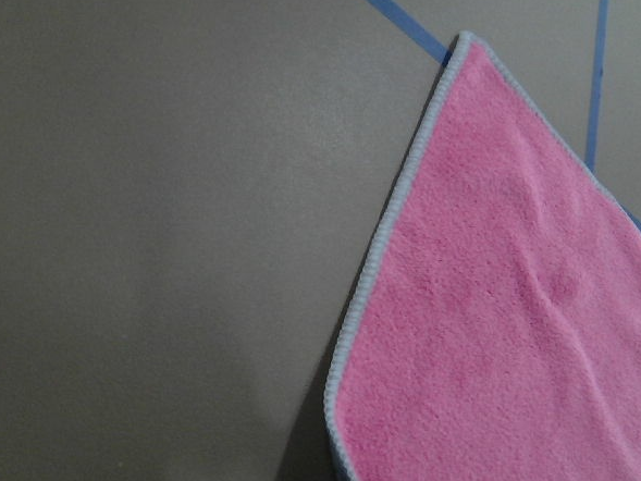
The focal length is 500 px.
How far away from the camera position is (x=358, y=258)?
0.194 m

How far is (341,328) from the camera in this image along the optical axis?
18.5cm

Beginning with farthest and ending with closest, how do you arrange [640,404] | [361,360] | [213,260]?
[640,404] > [361,360] > [213,260]

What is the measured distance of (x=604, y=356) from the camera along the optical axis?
26.9 cm

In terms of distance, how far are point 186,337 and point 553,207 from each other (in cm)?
20.5

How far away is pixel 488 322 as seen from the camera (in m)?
0.222

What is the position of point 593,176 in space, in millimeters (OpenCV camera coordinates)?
(160, -37, 296)

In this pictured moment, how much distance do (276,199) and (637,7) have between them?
352 mm

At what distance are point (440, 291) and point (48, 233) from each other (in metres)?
0.146

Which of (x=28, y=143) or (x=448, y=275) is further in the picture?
(x=448, y=275)

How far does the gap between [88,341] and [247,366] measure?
49 mm

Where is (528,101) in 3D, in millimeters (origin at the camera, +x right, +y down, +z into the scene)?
(111, -74, 271)

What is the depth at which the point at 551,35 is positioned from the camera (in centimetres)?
29.7

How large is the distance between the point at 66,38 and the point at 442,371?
175mm

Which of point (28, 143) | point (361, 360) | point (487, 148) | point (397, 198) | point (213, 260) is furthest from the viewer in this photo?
point (487, 148)

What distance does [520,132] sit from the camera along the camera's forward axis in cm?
26.2

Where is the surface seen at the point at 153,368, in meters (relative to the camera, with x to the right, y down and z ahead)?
(-0.049, 0.037, 0.147)

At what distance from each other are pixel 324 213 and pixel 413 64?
89 mm

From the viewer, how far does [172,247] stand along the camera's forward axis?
0.155 meters

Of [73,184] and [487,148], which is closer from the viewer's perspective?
[73,184]

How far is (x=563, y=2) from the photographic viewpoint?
1.020 ft

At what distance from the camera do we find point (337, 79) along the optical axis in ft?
0.663

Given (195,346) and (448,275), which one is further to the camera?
(448,275)
